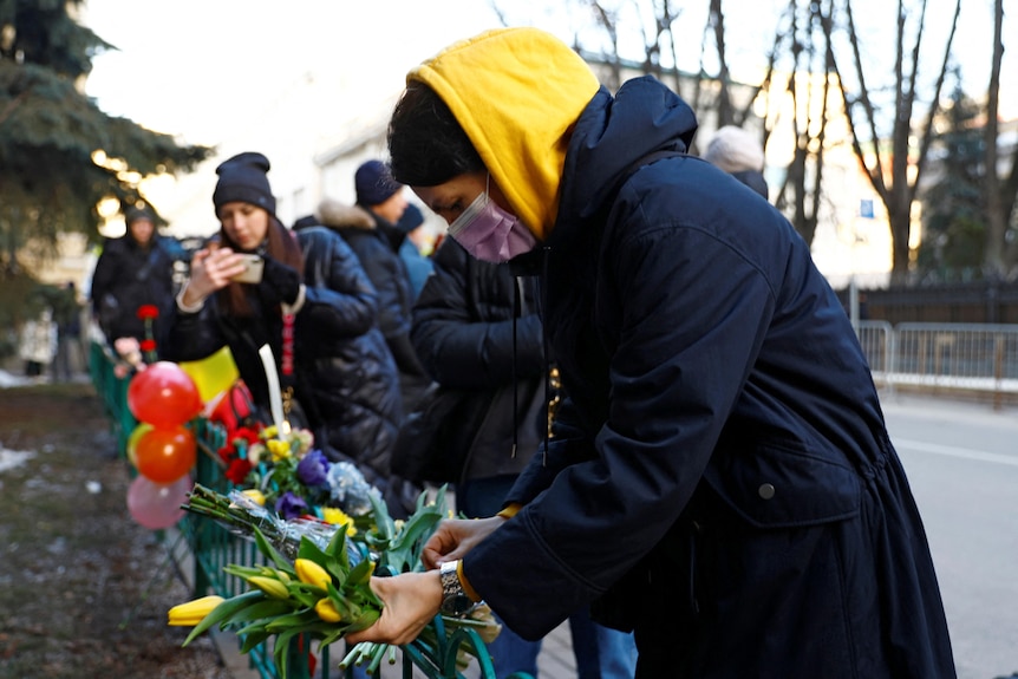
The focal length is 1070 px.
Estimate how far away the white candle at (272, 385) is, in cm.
362.5
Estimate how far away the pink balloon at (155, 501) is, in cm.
507.8
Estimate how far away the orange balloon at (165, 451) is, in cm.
499.2
